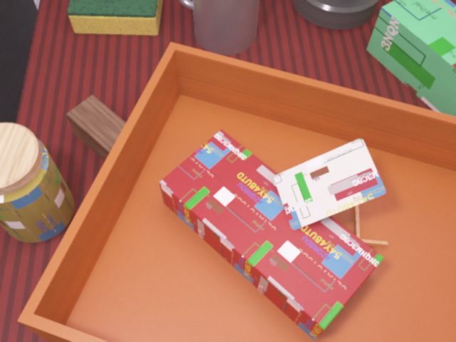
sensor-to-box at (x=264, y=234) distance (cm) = 43
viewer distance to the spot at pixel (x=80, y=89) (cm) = 57
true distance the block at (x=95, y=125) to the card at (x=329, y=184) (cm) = 24
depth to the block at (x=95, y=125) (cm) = 50
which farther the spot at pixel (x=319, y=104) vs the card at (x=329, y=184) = spot at pixel (x=319, y=104)
